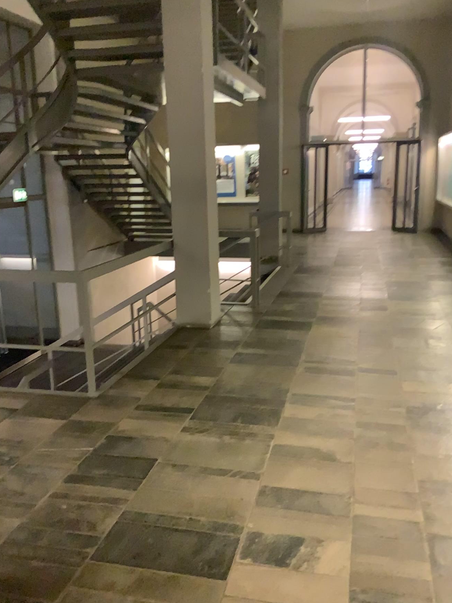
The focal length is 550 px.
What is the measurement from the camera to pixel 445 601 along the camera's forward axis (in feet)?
6.47

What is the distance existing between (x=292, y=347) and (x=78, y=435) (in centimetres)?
207

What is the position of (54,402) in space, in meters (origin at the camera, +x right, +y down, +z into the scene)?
(-1.18, 0.70, 3.80)

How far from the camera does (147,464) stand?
297 cm

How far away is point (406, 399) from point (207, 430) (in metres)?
1.39

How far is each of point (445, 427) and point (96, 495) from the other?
206 cm

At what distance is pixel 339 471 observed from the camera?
9.36 ft

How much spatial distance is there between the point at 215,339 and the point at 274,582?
9.71 ft

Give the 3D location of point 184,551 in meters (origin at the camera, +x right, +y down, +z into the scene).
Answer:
(-0.17, 1.03, 2.26)

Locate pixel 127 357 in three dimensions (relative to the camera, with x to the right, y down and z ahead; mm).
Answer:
(-830, 478, 4617)

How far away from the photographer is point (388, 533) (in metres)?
2.35

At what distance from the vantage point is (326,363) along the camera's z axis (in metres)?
4.39

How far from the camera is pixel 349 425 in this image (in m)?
3.38

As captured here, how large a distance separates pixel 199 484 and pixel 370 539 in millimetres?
864

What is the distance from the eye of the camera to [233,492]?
2675 millimetres

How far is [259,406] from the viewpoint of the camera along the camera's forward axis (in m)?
3.67

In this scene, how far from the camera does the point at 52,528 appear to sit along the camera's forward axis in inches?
95.5
